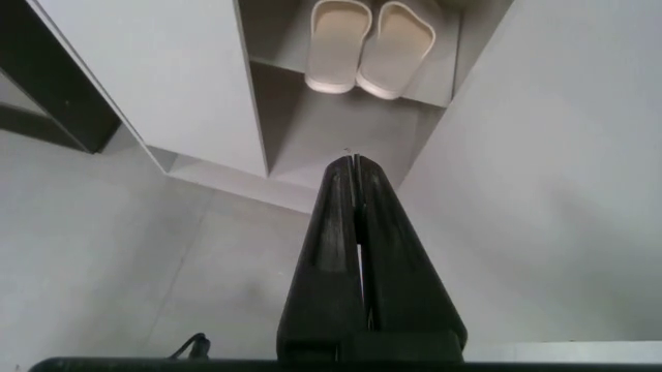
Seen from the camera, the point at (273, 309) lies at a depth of 70.4 cm.
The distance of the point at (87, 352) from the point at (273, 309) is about 38.5 cm.
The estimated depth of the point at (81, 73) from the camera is 71.2 cm.
